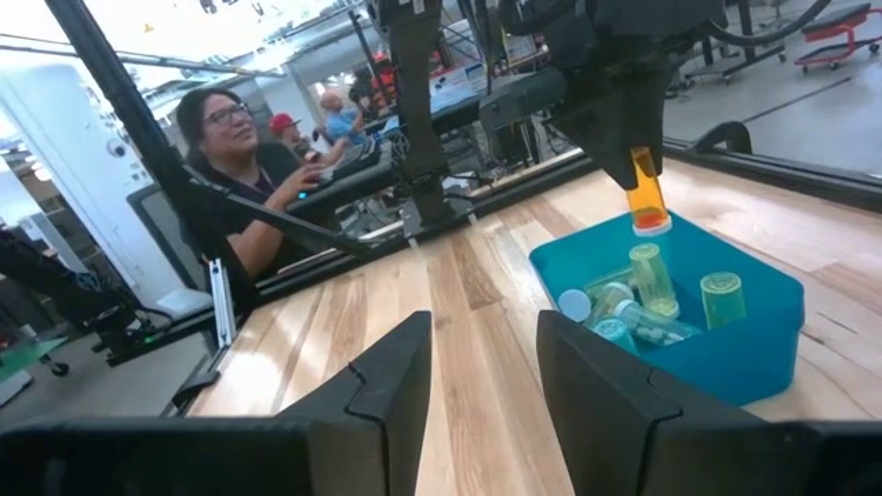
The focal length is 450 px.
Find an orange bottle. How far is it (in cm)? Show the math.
Location: (651, 215)
Edges: (633, 149), (655, 235)
Size in the image = sqrt((655 - 633)^2 + (235 - 149)^2) = 89 px
Actual size: about 6.4 cm
Depth = focal length * actual size / size in the image = 450 * 6.4 / 89 = 32.4 cm
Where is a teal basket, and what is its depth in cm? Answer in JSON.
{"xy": [736, 360], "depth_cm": 25.2}
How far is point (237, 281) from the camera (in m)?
0.774
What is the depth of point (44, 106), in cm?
325.2
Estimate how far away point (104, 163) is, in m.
3.477
